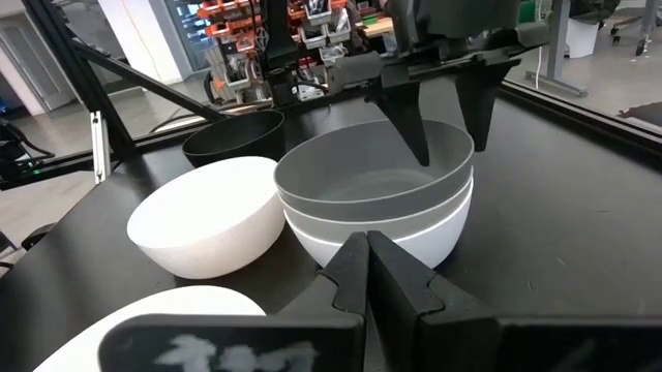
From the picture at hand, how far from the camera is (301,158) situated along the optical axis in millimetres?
301

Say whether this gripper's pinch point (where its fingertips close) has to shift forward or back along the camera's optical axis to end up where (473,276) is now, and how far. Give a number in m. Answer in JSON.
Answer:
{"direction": "forward", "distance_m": 0.145}

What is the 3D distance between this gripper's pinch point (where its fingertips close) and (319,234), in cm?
12.0

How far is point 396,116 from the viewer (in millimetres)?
285

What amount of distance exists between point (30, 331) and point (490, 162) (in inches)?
19.50

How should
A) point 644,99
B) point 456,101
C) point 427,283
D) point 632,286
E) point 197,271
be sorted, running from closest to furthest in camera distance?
point 427,283 < point 632,286 < point 197,271 < point 456,101 < point 644,99

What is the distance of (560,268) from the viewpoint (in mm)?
243

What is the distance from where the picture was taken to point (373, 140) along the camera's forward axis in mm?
327

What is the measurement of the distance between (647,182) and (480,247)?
0.170 m

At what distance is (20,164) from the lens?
2.304ft

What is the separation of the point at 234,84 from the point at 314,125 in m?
2.061

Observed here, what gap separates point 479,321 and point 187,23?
5.688 metres

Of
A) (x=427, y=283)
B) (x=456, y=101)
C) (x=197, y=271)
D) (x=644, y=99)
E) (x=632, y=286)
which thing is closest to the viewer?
(x=427, y=283)

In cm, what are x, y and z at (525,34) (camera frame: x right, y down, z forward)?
(15.2, -12.1, 25.9)

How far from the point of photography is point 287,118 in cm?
68.4

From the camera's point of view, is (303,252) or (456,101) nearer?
(303,252)

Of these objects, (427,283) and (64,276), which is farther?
(64,276)

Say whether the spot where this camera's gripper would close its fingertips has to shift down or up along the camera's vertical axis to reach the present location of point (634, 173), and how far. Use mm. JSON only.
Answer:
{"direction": "up", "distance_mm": 34}

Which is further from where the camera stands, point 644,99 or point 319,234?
point 644,99

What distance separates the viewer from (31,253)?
437mm

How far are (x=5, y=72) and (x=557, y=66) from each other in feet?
21.134

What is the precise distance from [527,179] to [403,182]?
0.435 feet

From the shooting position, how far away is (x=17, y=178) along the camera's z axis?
69.8cm

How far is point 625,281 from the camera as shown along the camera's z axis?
223mm

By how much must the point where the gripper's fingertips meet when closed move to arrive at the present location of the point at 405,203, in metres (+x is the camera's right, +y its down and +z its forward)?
(0.035, -0.010, 0.094)

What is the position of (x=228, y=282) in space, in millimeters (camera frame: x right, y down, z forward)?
(-93, 84, 300)

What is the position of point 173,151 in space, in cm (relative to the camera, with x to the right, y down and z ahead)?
(-30.9, -7.3, 64.9)
